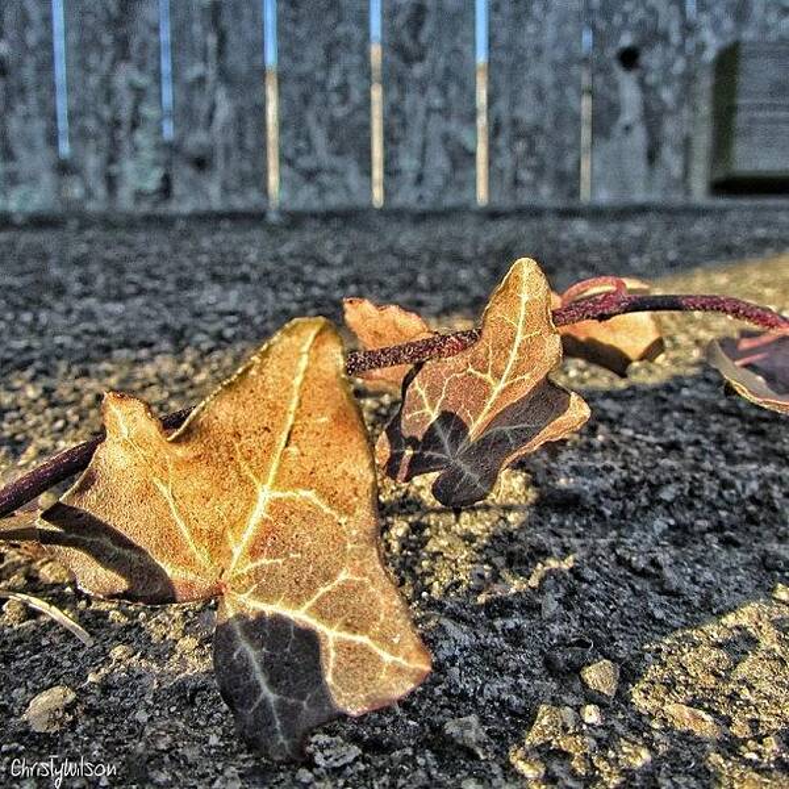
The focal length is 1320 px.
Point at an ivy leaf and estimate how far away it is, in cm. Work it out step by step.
Location: (254, 535)
Opposite edges: (132, 397), (353, 713)
Apparent span = √((353 − 132)² + (713 − 397)²) = 386 px
True span ≈ 4.0 cm
Depth = focal length × true span / apparent span = 1320 × 4.0 / 386 = 13.7 cm
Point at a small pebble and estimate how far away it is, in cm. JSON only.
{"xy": [49, 709], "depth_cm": 15.9}
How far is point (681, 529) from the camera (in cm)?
20.6
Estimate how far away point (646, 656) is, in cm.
17.1
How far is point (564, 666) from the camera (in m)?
0.169
